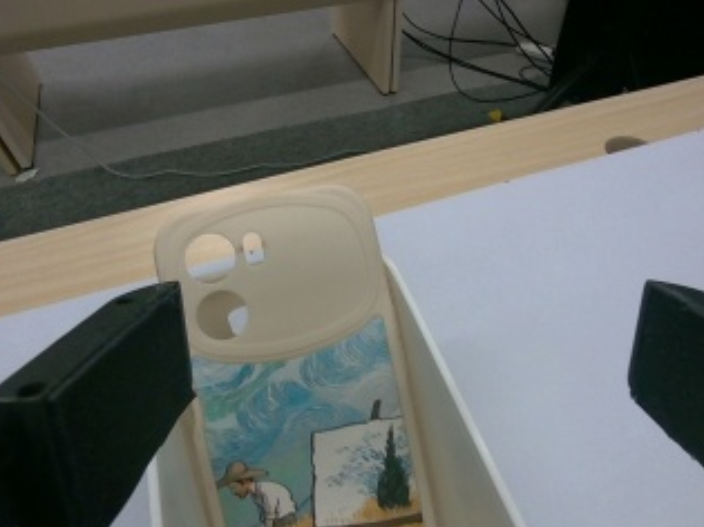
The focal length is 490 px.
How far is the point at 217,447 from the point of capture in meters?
0.178

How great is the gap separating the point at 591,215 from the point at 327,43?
6.300ft

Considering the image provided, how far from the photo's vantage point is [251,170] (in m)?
1.480

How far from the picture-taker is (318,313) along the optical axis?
184mm

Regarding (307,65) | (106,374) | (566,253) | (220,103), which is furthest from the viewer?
(307,65)

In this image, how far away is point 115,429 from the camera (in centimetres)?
7.0

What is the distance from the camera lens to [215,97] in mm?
1771

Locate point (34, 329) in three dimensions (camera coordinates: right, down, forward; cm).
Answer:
(-19.4, 4.0, 30.2)

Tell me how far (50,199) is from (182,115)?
517mm

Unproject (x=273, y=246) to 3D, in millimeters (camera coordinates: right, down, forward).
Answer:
(-29, -6, 183)

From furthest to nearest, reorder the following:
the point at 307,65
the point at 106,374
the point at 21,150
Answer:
the point at 307,65, the point at 21,150, the point at 106,374

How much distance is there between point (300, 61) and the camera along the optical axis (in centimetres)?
193.3

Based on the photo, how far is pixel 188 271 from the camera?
0.181 meters

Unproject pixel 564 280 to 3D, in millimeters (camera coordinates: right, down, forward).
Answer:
(139, 11, 312)

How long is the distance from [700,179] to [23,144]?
5.751 feet

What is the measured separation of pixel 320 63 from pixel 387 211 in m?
1.704

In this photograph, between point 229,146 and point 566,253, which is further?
point 229,146

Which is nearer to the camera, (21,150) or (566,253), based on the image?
(566,253)

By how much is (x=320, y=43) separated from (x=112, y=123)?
891mm

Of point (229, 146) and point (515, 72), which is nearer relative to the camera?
point (229, 146)

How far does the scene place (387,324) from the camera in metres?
0.187

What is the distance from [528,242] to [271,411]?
23.0 centimetres

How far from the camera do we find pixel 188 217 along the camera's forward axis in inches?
7.05
